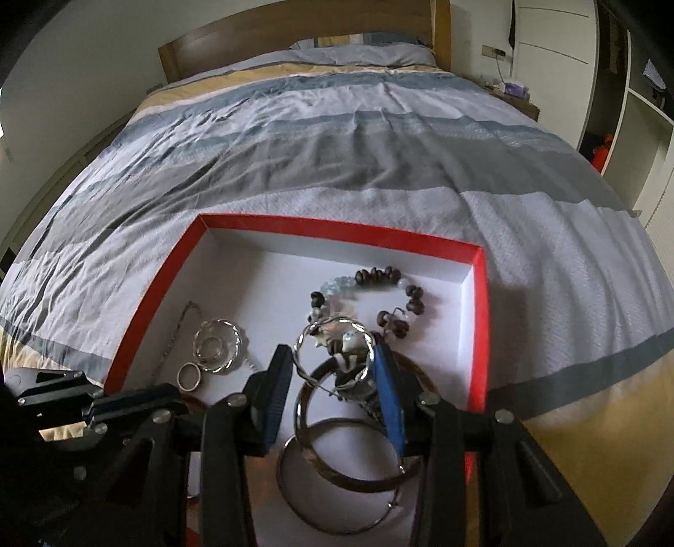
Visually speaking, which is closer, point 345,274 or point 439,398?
point 439,398

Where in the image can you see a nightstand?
(525, 107)

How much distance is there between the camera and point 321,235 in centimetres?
16.7

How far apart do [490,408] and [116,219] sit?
473 mm

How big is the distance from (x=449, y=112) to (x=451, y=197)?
0.323 metres

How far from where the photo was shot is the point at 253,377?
0.093 meters

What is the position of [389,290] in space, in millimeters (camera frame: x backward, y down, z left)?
(-163, 4, -36)

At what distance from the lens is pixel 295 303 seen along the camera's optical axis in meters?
0.168

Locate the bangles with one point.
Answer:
(334,475)

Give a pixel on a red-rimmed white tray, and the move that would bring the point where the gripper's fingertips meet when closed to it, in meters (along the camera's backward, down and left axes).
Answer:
[337,227], offset (-0.029, -0.071, -0.001)

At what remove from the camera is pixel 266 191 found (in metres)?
0.250

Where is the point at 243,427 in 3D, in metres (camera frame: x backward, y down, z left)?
(-0.069, 0.046, 0.029)

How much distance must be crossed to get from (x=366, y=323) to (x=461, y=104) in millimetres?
572

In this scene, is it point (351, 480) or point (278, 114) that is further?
point (278, 114)

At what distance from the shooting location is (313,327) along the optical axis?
0.139 meters

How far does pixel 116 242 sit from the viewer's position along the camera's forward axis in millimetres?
246

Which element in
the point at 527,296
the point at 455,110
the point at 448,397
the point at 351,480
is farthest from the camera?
the point at 455,110

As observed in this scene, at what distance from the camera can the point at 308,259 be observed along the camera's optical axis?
186mm

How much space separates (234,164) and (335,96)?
0.356 meters

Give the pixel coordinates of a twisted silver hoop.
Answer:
[300,340]

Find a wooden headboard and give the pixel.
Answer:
[294,38]

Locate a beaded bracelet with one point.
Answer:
(379, 277)

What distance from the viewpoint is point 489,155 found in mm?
261
